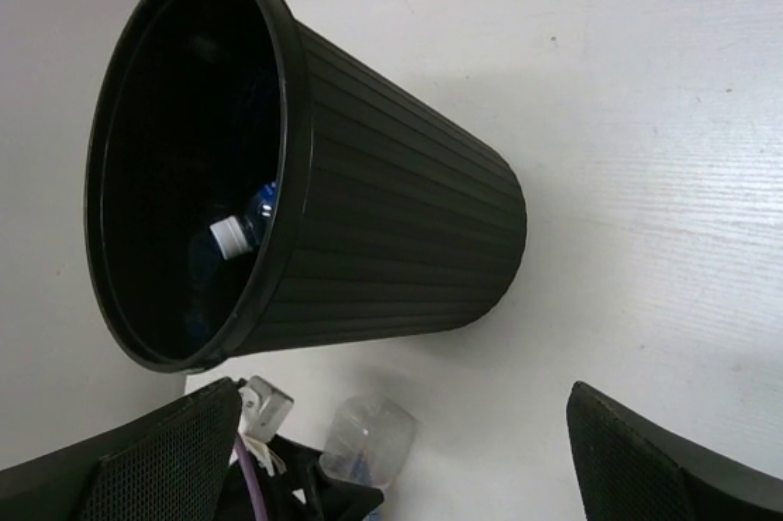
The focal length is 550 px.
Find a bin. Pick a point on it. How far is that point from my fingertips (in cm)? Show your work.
Where the fingertips would meet: pixel (402, 389), depth: about 14.9 cm
Bin: pixel (395, 238), depth: about 32.7 cm
Ahead = object depth - fingertip depth = 32.7 - 14.9 = 17.8 cm
Right of the fingertips: about -1.2 cm
Down from the fingertips: about -7.0 cm
Total distance = sqrt(ahead^2 + right^2 + down^2) = sqrt(17.8^2 + (-1.2)^2 + (-7.0)^2) = 19.2 cm
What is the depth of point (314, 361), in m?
0.642
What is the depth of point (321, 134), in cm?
26.3
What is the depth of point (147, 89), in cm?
38.5
